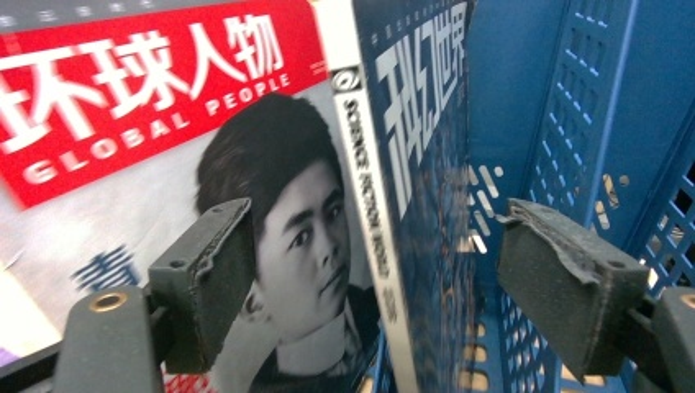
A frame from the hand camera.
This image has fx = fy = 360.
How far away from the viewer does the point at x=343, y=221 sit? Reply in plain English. Depth: 0.238 m.
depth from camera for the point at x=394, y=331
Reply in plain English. Close to 0.090 m.
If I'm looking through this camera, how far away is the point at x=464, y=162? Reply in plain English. About 0.239 m.
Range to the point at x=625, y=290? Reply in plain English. Depth: 0.063 m.
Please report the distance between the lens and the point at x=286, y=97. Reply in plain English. Somewhere near 0.191 m.
